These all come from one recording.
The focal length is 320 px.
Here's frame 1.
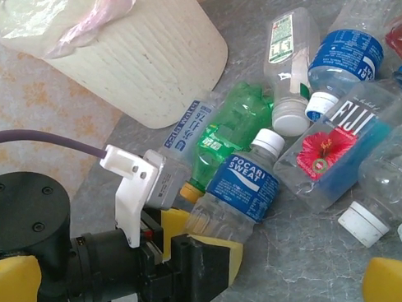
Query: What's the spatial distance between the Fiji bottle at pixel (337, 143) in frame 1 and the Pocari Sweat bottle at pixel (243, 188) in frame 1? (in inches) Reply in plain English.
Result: Straight line: 3.7 inches.
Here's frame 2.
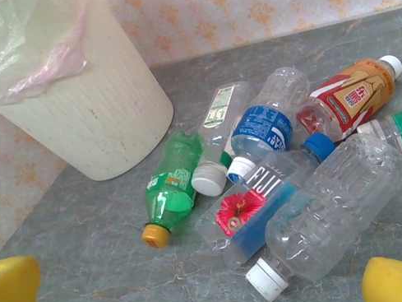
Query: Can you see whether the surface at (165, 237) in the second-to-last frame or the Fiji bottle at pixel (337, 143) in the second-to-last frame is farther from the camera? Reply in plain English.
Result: That's the surface at (165, 237) in the second-to-last frame.
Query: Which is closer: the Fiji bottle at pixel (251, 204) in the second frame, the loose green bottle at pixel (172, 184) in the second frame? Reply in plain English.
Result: The Fiji bottle is nearer.
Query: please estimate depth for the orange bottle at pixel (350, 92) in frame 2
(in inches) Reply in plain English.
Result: Somewhere near 12.8 inches.
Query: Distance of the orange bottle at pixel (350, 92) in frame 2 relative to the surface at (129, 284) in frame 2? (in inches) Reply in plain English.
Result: 13.0 inches or so.
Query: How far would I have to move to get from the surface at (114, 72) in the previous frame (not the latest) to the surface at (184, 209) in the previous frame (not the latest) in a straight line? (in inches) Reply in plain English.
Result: Estimated: 8.5 inches.
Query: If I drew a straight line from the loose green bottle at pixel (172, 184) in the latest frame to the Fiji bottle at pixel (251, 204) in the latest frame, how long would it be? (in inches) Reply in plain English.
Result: roughly 4.5 inches
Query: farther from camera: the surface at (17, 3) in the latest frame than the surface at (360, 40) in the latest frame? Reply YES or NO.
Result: NO
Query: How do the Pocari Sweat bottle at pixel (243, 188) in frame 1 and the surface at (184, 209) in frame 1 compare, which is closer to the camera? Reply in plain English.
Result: The Pocari Sweat bottle at pixel (243, 188) in frame 1.
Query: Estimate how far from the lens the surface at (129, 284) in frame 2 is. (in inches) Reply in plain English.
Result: Somewhere near 15.2 inches.
